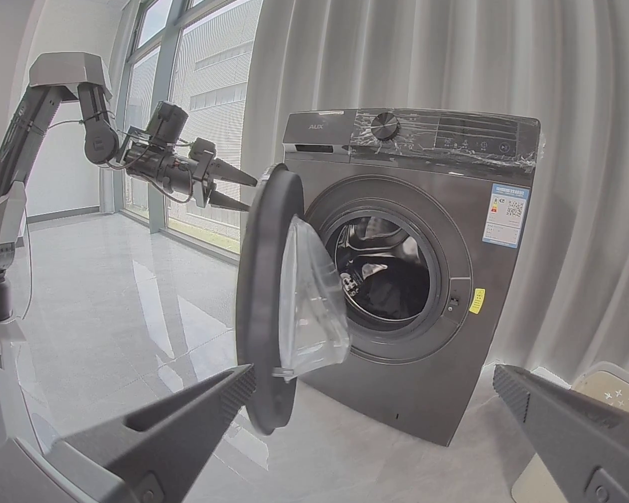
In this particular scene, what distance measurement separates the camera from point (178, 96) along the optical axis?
6.842 feet

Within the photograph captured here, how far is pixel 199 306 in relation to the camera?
51.17 inches

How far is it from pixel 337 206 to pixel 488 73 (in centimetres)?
71.6

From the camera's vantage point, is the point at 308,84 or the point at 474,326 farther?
the point at 308,84

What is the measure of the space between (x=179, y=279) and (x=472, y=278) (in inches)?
63.31

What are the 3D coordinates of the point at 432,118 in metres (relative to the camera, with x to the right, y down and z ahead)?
(0.215, -0.256, 0.420)

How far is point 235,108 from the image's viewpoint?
1.64 metres

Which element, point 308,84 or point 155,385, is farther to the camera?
point 308,84

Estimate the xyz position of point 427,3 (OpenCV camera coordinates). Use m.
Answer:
(0.367, -0.936, 0.659)

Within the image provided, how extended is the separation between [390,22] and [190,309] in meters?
1.56

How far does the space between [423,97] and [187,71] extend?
86.87 inches

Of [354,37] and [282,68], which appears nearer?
[354,37]

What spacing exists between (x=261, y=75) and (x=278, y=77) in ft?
0.37

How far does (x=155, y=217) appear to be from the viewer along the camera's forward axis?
2.45 metres

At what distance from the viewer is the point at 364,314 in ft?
2.27

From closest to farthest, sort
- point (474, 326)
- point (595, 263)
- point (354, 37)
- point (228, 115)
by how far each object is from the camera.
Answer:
point (474, 326) → point (595, 263) → point (354, 37) → point (228, 115)

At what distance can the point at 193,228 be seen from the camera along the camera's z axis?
2322 millimetres

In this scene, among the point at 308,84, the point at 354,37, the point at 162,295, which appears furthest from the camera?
the point at 162,295

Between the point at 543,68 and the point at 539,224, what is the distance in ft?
1.74

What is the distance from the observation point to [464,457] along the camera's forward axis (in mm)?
524

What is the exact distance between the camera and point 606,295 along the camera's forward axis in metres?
0.52

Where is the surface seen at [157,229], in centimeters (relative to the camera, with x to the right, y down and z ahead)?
(-158.1, -20.2, 248.9)

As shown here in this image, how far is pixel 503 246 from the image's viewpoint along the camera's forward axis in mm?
386
